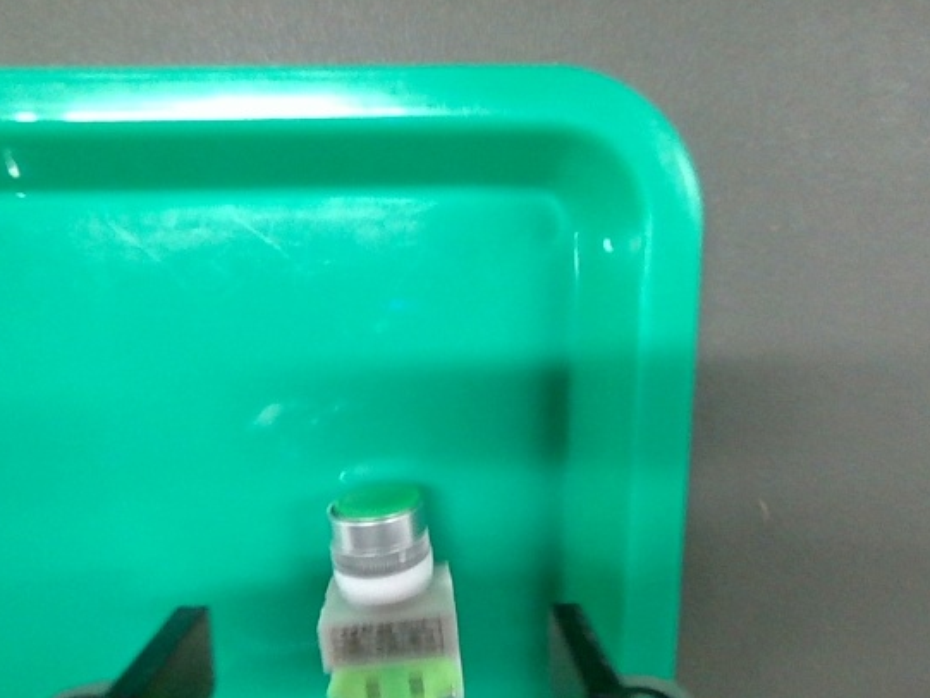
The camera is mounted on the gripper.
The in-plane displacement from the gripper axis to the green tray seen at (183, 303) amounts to 57 millimetres to the left and 88 millimetres up.
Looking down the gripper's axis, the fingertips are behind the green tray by 31 millimetres.
